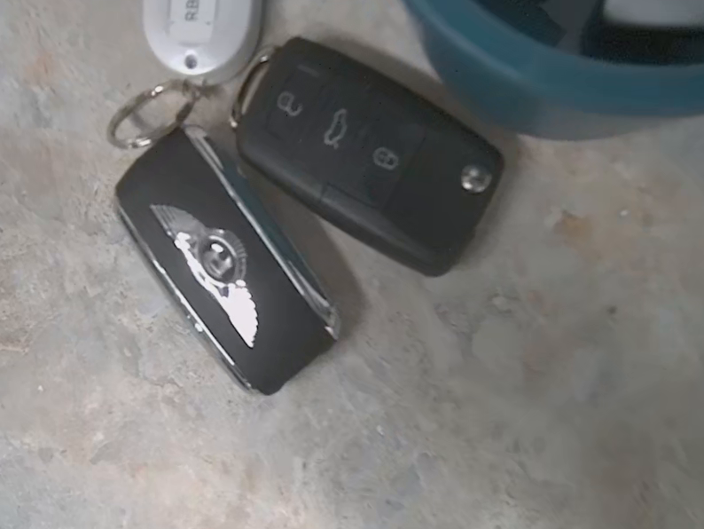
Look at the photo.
(1) What's your best estimate of how long the black flip key at <387, 167> is? No need to be exact.
Solution: 7 cm.
